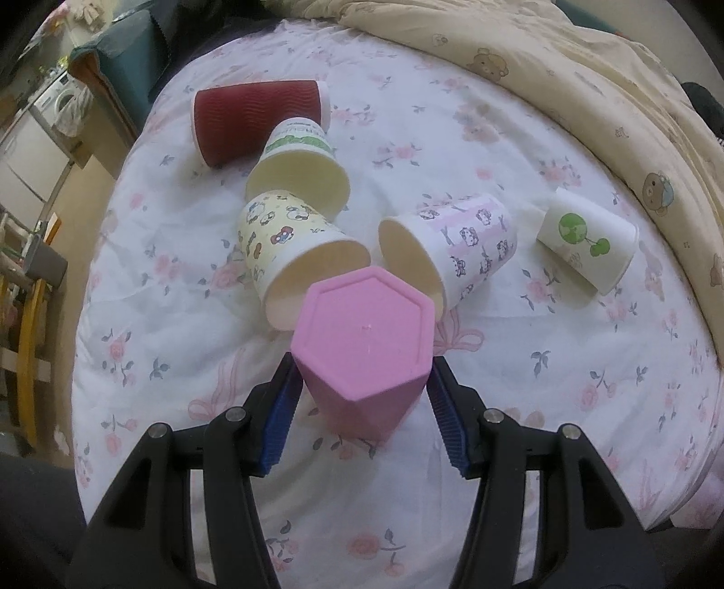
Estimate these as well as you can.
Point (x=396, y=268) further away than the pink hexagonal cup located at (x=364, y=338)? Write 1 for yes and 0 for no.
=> 1
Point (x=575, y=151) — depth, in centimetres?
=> 23.8 cm, roughly.
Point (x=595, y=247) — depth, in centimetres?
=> 15.5 cm or so.
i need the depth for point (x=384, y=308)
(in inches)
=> Close to 3.8 in.
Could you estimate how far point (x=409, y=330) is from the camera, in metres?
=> Depth: 0.093 m.
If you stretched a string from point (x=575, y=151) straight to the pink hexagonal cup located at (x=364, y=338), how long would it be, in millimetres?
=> That's roughly 355 mm.
